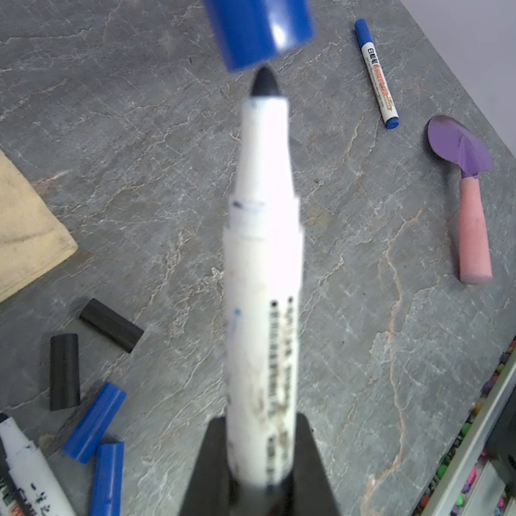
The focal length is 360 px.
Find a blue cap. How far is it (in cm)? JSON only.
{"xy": [90, 431], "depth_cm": 17.4}
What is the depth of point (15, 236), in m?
0.198
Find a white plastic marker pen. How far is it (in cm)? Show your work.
Position in the image: (262, 237)
Opposite edges: (224, 312), (298, 312)
Size in the image = 298 - 224 = 74 px
Real size ≈ 1.2 cm
Distance = focal length * real size / size in the image = 360 * 1.2 / 74 = 5.8 cm
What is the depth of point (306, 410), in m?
0.235
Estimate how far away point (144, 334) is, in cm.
21.2
